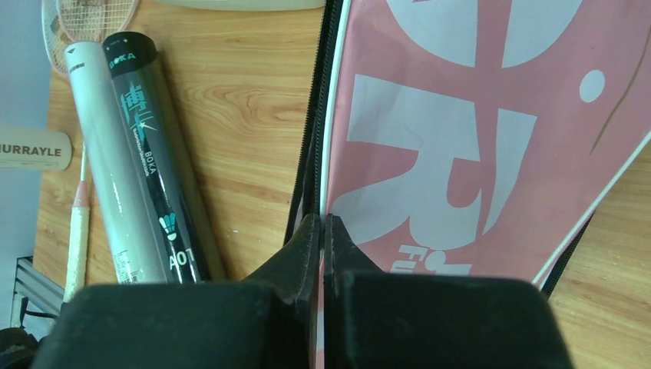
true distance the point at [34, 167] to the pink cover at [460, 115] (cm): 68.6
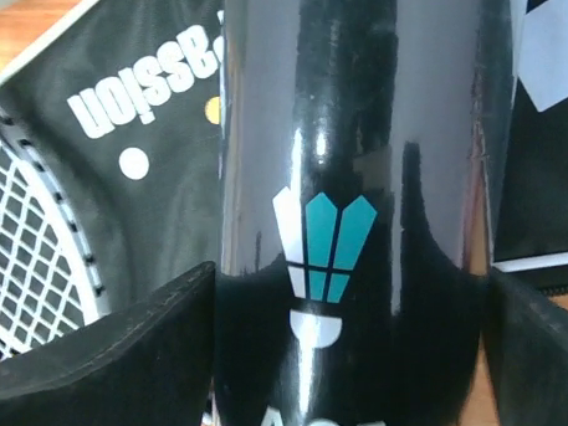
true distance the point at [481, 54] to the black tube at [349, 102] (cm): 2.9
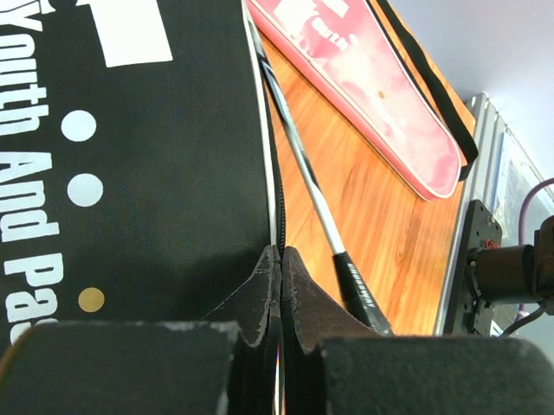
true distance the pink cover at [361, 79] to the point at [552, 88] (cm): 36.8
